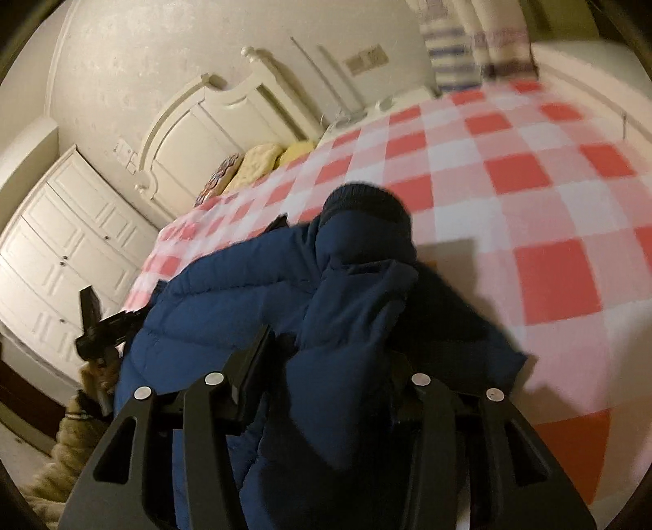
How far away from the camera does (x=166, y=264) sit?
52.7 cm

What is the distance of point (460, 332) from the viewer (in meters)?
0.116

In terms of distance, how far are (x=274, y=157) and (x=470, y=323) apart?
44.03 inches

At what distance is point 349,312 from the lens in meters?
0.105

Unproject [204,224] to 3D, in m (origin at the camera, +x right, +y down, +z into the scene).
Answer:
(-0.314, -0.116, 0.574)

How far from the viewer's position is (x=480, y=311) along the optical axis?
4.94 inches

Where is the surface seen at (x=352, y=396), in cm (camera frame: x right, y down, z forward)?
(0.8, 4.4, 8.0)

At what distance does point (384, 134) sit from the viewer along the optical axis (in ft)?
1.052

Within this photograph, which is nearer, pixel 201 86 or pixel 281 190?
pixel 281 190

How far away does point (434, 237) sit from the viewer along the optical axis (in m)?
0.174

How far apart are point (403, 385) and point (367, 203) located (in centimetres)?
9.5

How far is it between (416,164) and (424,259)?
0.414ft

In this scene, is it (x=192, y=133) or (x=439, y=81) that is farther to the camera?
(x=192, y=133)

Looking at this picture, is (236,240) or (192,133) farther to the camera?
(192,133)

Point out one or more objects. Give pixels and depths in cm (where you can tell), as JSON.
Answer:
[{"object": "white wardrobe", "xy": [61, 245]}, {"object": "cream headboard", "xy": [212, 122], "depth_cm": 102.9}]

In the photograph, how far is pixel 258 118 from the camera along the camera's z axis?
99.4 centimetres

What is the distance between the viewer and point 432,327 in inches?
4.84

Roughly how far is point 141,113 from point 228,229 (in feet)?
4.696
